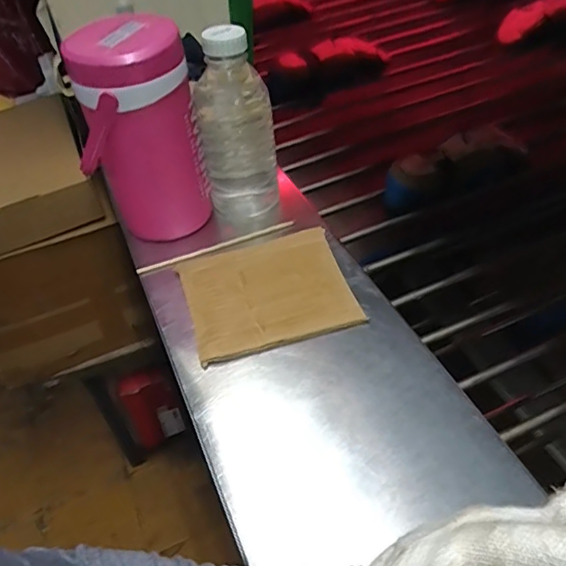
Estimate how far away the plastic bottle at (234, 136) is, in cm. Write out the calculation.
Opposite edges: (217, 24), (255, 218)
True size ≈ 24.1 cm
Apparent size = √((255 − 217)² + (218 − 24)²) = 198 px
Focal length ≈ 530 px
Distance = focal length × true size / apparent size = 530 × 24.1 / 198 = 64.5 cm
